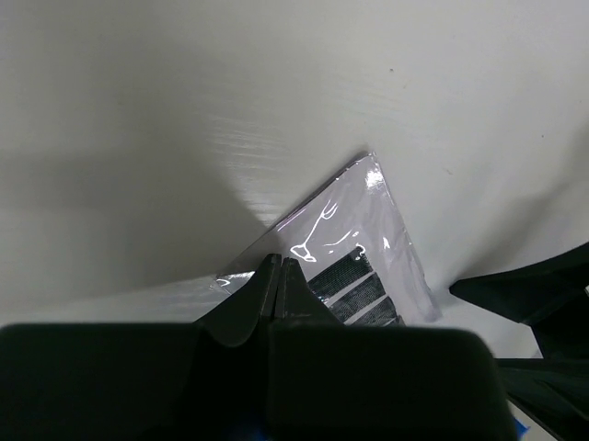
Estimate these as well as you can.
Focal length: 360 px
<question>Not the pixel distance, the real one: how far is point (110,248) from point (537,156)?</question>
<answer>25.2 centimetres.</answer>
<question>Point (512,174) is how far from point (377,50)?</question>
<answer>15.5 centimetres.</answer>
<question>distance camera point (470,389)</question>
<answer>3.0 centimetres.</answer>
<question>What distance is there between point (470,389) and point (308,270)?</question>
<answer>13.8 centimetres.</answer>
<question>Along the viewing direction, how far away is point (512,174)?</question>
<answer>22.7 centimetres.</answer>
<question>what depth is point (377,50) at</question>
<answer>12.1 centimetres.</answer>
